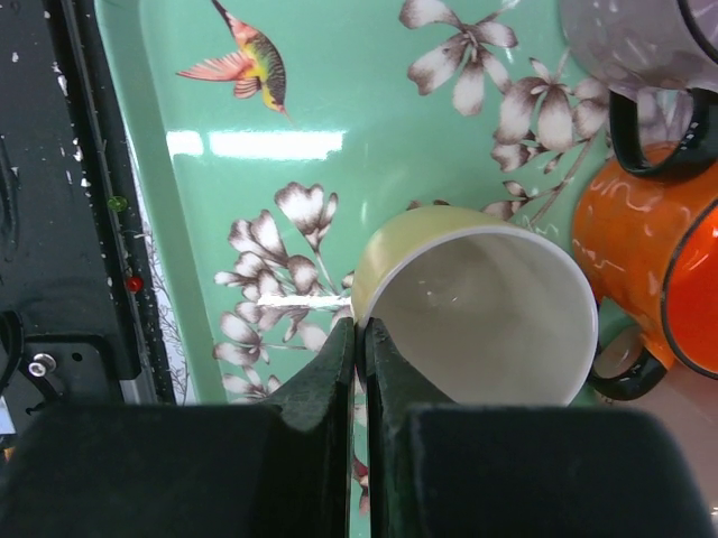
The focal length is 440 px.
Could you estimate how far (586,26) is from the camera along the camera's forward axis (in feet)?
0.589

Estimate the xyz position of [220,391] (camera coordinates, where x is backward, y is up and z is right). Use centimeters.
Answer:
(-27.5, -7.4, -9.0)

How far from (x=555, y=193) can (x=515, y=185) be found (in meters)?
0.022

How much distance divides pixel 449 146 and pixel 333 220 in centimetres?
7.1

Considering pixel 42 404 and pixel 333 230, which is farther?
pixel 42 404

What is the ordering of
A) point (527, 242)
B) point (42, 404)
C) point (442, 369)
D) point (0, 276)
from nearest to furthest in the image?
1. point (527, 242)
2. point (442, 369)
3. point (0, 276)
4. point (42, 404)

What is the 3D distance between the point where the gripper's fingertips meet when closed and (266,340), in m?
0.128

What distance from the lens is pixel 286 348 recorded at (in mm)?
264

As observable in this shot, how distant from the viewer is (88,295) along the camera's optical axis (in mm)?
257

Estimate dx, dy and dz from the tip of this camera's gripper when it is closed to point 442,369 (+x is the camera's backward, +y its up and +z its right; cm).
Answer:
(-4.7, -2.3, 3.7)

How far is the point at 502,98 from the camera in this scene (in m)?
0.213

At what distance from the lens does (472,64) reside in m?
0.208

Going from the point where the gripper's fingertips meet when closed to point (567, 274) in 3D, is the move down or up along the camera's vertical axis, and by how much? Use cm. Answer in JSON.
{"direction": "up", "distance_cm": 1.9}

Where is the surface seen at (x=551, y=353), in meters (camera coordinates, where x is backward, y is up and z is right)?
(-0.164, -0.030, 0.070)

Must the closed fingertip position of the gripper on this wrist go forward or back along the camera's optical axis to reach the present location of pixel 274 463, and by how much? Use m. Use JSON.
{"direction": "back", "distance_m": 0.113}

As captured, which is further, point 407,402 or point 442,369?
point 442,369

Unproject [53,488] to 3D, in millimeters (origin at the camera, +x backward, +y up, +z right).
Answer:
(-30, -15, -22)

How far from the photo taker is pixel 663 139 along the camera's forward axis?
0.720ft

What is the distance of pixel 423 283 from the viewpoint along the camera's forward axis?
0.234 meters

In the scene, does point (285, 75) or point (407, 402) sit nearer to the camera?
point (407, 402)

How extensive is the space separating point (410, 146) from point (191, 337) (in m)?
0.163

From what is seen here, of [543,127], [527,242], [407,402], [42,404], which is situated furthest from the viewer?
[42,404]

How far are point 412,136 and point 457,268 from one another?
0.232 ft

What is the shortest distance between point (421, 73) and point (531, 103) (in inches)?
2.21

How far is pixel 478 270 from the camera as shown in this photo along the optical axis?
218mm

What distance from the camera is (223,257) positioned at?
0.801 ft

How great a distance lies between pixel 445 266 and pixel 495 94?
87 millimetres
